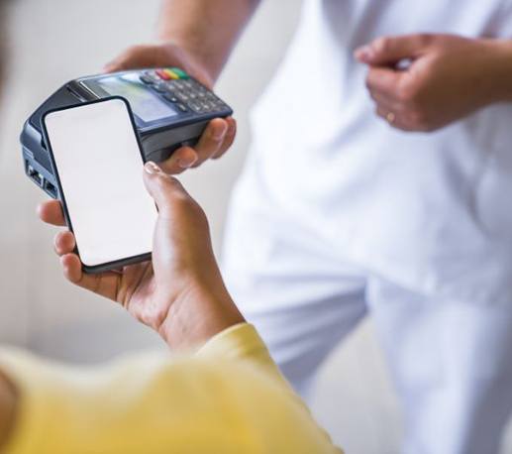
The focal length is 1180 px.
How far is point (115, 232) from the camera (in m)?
0.940
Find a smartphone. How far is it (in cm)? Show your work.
Pixel: (101, 181)
Endpoints: (83, 104), (121, 267)
Span in the image = √((121 - 83)² + (267 - 104)²) = 167 px
Physical span ≈ 13.2 cm
Depth = focal length · physical span / span in the image = 1180 · 13.2 / 167 = 93.3 cm
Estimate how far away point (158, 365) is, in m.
0.734
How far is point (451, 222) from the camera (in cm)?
116.9
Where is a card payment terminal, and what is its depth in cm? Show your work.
Pixel: (149, 103)
Endpoints: (20, 139), (218, 97)
Span in the image = √((218 - 20)² + (139 - 97)²) = 202 px
Physical span ≈ 17.2 cm
Depth = focal length · physical span / span in the image = 1180 · 17.2 / 202 = 100.5 cm
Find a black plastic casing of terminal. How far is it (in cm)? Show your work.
Pixel: (149, 136)
Endpoints: (22, 142), (232, 114)
Span in the image = √((232 - 22)² + (142 - 114)²) = 212 px
Physical span ≈ 17.5 cm
Depth = focal length · physical span / span in the image = 1180 · 17.5 / 212 = 97.4 cm
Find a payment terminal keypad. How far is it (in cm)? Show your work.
Pixel: (182, 90)
Endpoints: (144, 72), (223, 109)
Span in the image = √((223 - 144)² + (109 - 72)²) = 87 px
Physical span ≈ 7.7 cm
Depth = focal length · physical span / span in the image = 1180 · 7.7 / 87 = 104.4 cm
